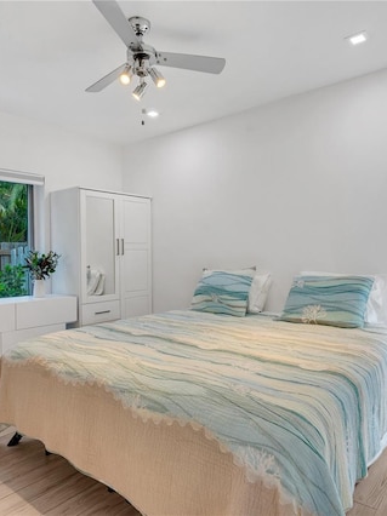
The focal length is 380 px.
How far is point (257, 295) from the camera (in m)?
3.473
